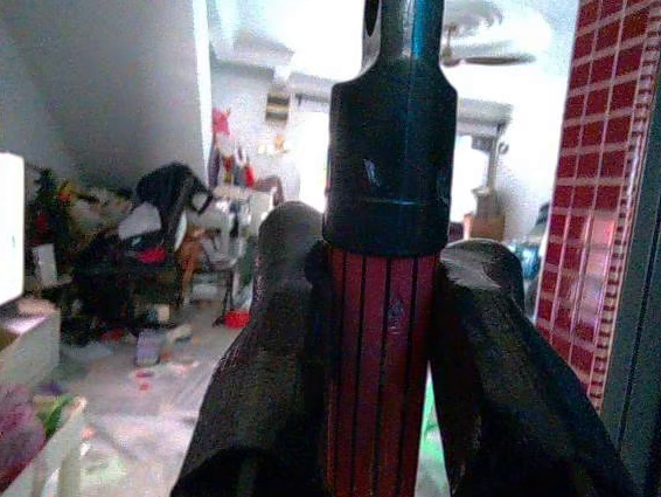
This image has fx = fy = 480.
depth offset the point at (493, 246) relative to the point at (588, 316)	-622 millimetres
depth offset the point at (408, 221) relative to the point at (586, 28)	-718 millimetres
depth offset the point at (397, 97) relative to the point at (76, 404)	-1111 millimetres
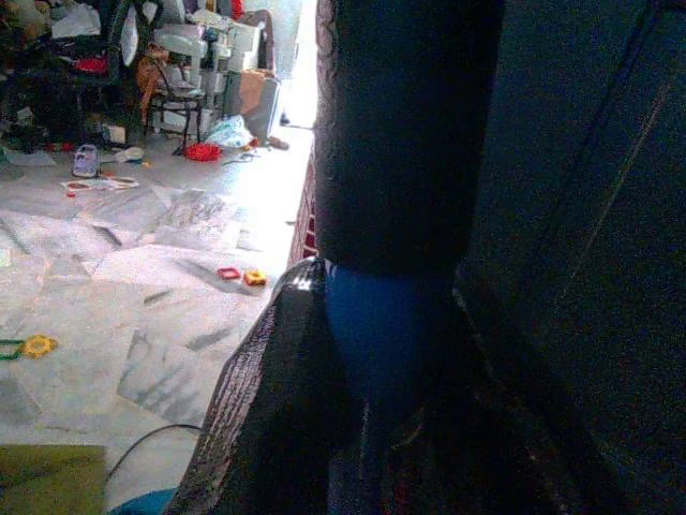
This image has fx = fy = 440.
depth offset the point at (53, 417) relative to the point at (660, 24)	668 millimetres
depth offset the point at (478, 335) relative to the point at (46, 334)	-1136 millimetres
